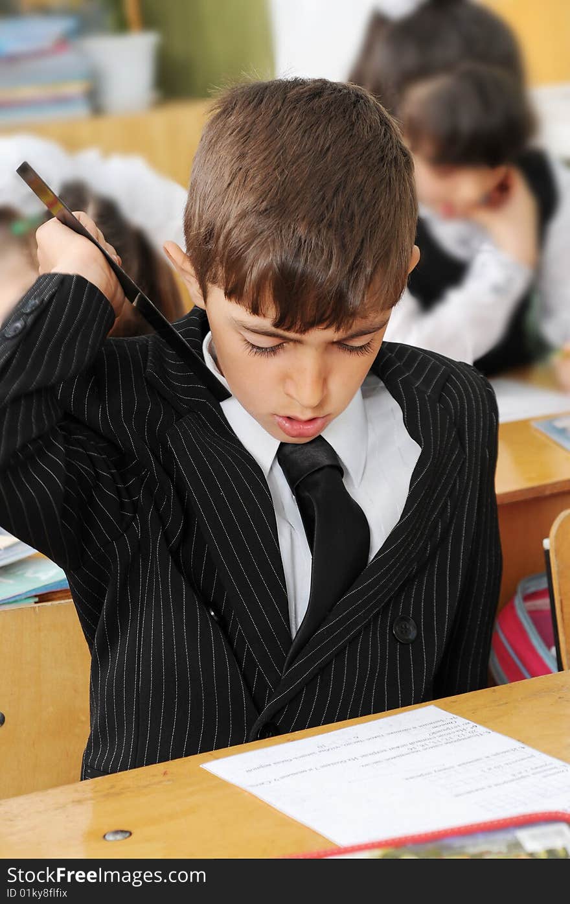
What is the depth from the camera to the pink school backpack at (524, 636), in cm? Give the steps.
Edges: (523, 580), (533, 677)
Physical size parallel to the image plane ≈ 14.5 cm
Size in the image = √((533 − 523)² + (677 − 580)²) = 98 px
Focal length ≈ 1080 px
Depth = focal length × physical size ÷ size in the image = 1080 × 14.5 ÷ 98 = 159.8 cm
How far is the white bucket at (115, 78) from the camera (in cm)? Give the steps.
Edges: (120, 33), (120, 114)
Physical size parallel to the image plane ≈ 14.8 cm
Size in the image = 114 − 33 = 81 px
Depth = focal length × physical size ÷ size in the image = 1080 × 14.8 ÷ 81 = 197.3 cm
